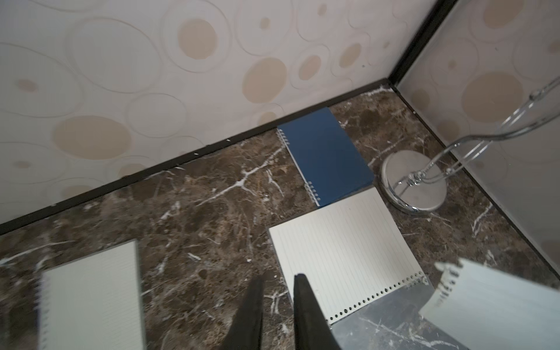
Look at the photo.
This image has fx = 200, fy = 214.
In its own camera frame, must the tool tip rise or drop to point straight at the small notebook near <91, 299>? down
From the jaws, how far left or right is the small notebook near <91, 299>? 31.6 cm to the left
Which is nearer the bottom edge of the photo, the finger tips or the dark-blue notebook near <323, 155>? the finger tips
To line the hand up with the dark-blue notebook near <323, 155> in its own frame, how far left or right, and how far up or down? 10.8 cm to the right, 8.3 cm down
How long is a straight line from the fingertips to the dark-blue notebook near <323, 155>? ~39.5 cm
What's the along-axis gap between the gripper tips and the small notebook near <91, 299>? ~14.4 cm
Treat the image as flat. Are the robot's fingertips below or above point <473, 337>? above
